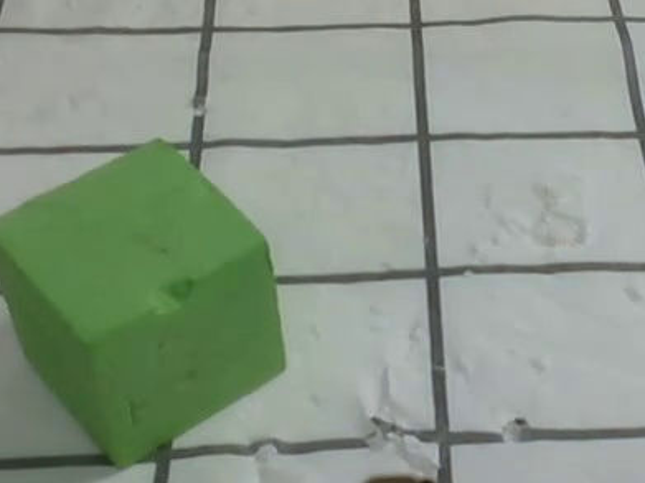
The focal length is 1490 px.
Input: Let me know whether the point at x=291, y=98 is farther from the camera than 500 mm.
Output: no
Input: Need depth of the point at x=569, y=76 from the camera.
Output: 334 mm
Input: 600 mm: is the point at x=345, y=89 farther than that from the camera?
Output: no
